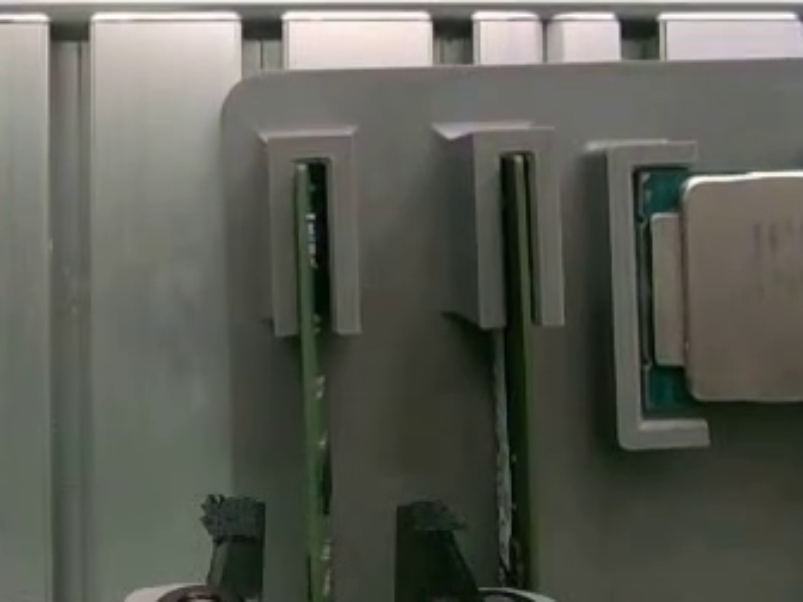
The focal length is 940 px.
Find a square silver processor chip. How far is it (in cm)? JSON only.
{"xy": [782, 244], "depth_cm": 17.6}
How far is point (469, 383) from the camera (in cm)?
18.6
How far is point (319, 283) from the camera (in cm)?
16.9
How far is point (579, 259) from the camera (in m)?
0.186
